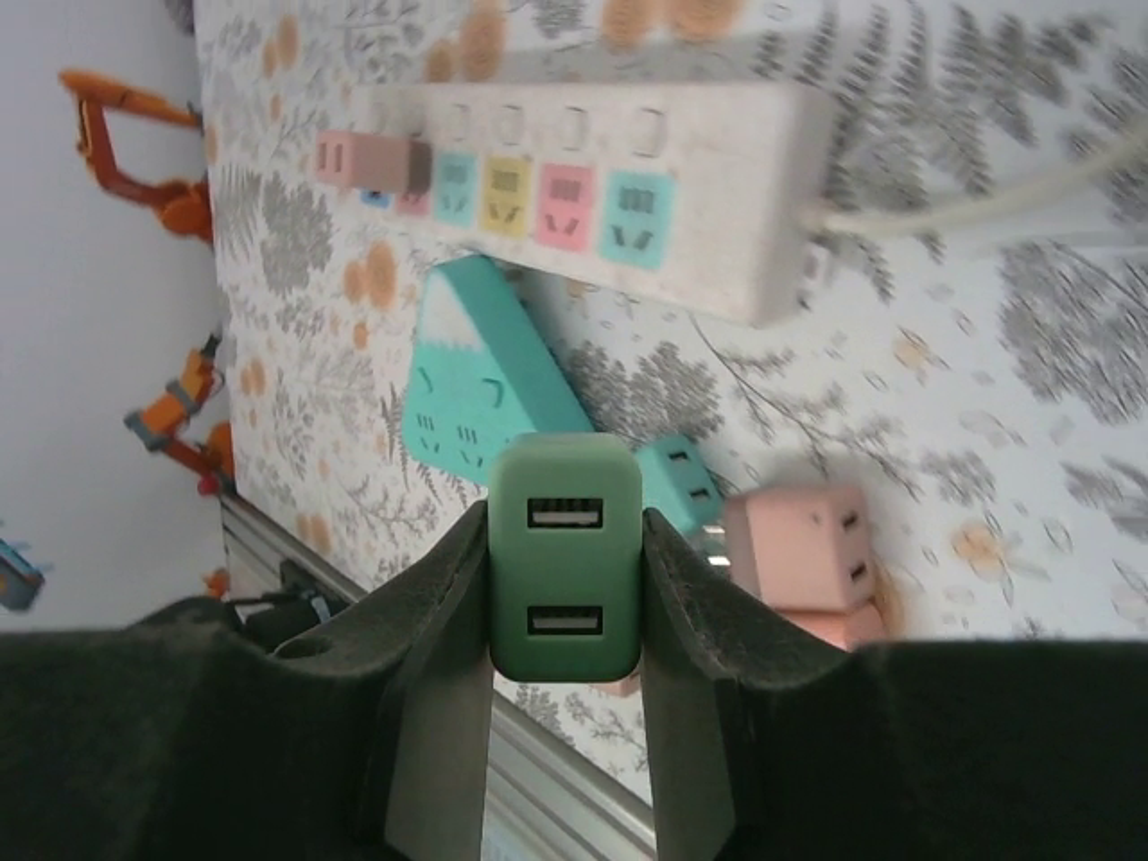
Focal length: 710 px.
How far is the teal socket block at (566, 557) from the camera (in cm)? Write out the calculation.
Physical size: about 2.4 cm
Endpoints: (490, 557), (639, 557)
Size in the image = 639 - 490 = 149 px
Distance from the camera = focal length * physical size / size in the image = 710 * 2.4 / 149 = 11.4 cm
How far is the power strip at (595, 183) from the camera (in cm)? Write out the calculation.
Physical size: about 7.7 cm
Endpoints: (595, 85), (595, 284)
Size in the image = 284 - 85 = 199 px
Distance from the camera = focal length * physical size / size in the image = 710 * 7.7 / 199 = 27.5 cm
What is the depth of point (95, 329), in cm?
73.9
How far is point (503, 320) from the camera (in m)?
0.337
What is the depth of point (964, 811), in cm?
3.3
